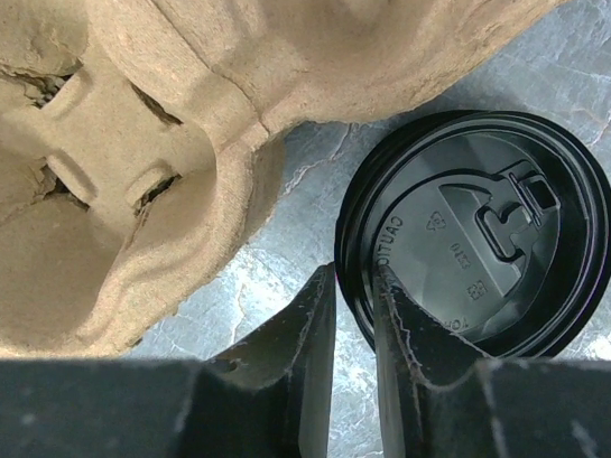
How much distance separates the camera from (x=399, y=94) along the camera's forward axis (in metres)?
0.10

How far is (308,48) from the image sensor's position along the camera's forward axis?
112 mm

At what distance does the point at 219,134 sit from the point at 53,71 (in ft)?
0.23

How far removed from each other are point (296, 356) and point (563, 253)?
12.7 cm

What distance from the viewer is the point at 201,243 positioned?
0.411 feet

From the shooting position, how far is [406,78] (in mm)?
105

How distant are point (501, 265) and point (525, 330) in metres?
0.03

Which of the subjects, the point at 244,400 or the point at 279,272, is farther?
the point at 279,272

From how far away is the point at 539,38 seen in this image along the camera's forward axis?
0.17m

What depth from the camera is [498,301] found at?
17.1 cm

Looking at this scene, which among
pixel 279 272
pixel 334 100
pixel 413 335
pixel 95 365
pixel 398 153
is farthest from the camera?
pixel 279 272

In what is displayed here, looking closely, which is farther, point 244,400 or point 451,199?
point 451,199

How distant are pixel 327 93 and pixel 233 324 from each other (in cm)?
13.7

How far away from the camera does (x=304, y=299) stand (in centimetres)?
11.3

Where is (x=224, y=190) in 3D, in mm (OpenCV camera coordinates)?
(-19, -9, 119)

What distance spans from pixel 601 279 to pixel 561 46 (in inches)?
3.37

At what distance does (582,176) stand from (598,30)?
56 mm

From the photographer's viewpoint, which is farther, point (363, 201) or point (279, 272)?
point (279, 272)

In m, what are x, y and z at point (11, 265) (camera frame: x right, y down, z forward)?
(-0.083, 0.011, 0.148)

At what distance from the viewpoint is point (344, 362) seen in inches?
8.54

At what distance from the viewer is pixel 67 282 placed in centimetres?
15.4

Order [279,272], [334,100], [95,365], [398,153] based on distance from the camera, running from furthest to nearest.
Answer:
[279,272] → [398,153] → [334,100] → [95,365]

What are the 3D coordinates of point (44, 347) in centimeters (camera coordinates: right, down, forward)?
(-7.1, 3.3, 14.1)
